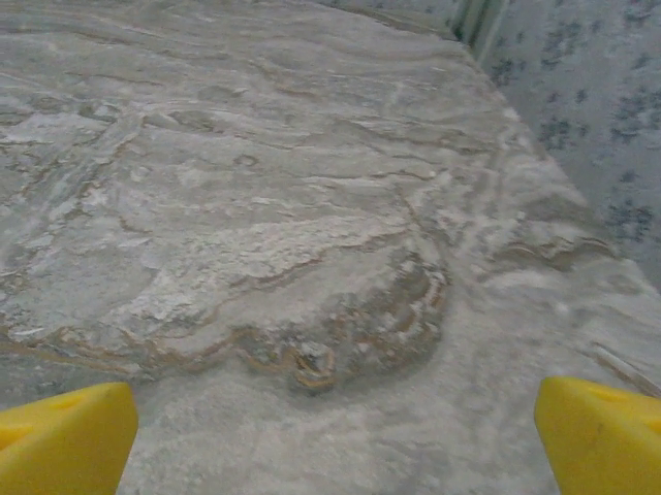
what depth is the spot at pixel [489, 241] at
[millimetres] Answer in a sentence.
The spot at pixel [489, 241] is at a depth of 242 mm.

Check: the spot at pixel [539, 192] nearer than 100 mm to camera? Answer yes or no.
No

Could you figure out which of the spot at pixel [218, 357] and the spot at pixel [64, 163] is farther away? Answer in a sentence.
Between the spot at pixel [218, 357] and the spot at pixel [64, 163], the greater distance from the camera belongs to the spot at pixel [64, 163].

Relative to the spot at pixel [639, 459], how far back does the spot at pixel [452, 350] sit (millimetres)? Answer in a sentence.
How much farther the spot at pixel [452, 350] is than the spot at pixel [639, 459] from the camera: 127 mm.

